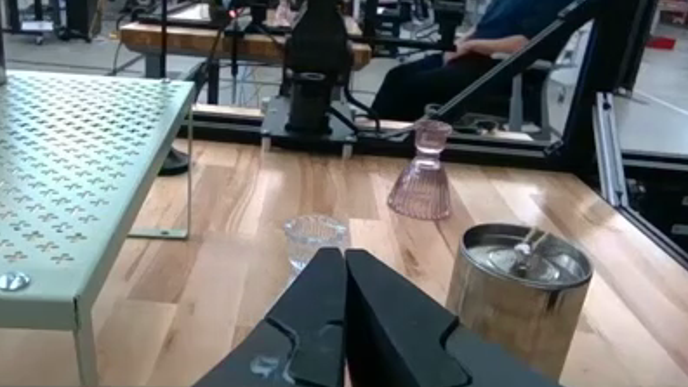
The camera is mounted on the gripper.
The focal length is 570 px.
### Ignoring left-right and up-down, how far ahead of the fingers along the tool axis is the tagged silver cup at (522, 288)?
The remaining forward travel before the fingers are even with the tagged silver cup at (522, 288) is 17.2 cm.

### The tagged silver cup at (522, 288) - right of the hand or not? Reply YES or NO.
YES

